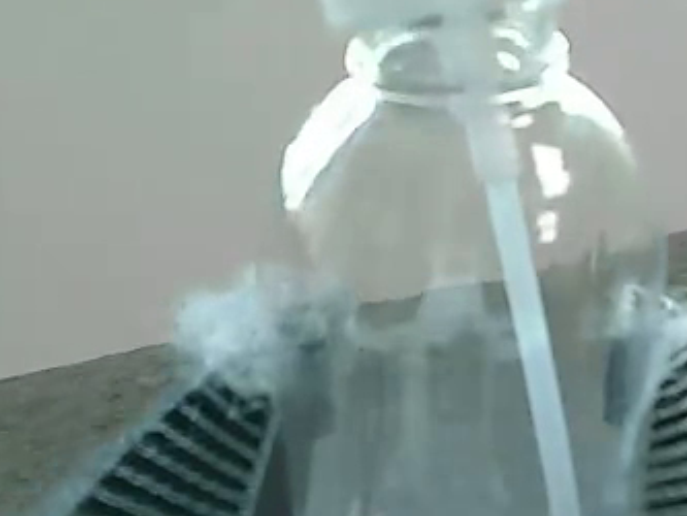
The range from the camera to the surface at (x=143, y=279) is 48.4cm.
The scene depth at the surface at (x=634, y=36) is 55.1cm.
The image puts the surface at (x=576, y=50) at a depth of 53.9cm.
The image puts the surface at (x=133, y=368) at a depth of 48.7cm.
